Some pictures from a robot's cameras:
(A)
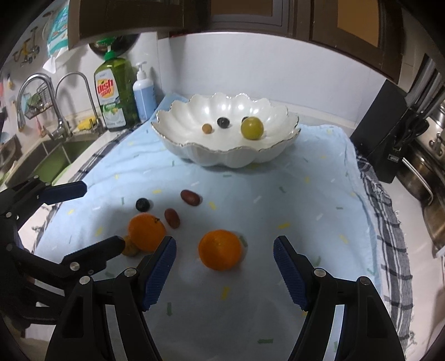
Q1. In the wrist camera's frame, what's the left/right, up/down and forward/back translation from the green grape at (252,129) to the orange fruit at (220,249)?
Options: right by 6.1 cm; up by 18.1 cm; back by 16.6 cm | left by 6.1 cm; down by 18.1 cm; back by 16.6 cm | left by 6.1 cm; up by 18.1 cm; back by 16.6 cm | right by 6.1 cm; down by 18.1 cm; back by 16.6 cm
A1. left by 6.1 cm; down by 18.1 cm; back by 16.6 cm

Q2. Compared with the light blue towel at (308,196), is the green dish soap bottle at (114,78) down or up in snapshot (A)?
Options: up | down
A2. up

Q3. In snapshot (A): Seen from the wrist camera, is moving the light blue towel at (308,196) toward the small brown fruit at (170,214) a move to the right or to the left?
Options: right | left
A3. left

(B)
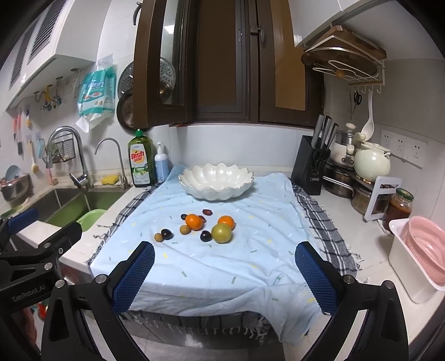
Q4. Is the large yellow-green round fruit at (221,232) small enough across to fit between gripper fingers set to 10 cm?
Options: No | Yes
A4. Yes

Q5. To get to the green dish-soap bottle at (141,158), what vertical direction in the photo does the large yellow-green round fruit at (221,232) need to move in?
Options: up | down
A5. up

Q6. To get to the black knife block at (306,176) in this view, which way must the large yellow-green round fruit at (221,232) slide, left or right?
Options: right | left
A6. right

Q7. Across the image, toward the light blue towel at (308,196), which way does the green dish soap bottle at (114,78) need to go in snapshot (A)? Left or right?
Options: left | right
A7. right

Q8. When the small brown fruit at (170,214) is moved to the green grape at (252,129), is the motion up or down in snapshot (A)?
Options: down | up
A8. up

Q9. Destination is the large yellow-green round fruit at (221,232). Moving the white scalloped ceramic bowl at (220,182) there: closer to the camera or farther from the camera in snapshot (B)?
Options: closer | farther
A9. closer

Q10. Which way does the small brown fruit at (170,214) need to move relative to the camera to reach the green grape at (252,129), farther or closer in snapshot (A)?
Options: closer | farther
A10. farther

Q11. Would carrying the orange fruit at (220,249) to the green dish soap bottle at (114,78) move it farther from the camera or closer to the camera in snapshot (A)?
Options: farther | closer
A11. farther

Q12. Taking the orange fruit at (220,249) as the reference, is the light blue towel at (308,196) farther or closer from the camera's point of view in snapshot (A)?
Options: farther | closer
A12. farther

